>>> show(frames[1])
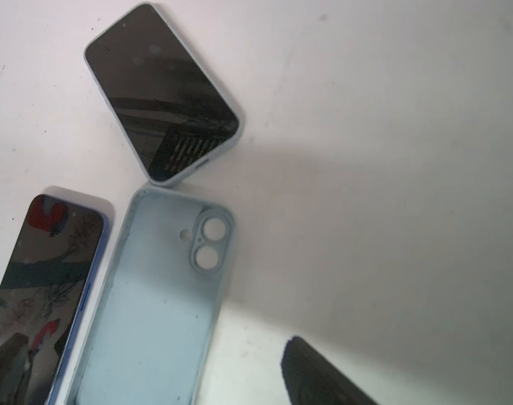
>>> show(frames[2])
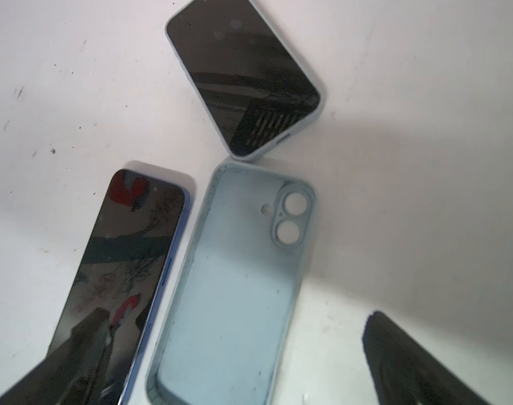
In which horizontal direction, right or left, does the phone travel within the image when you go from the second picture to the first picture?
Left.
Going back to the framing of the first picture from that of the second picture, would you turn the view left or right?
Right.
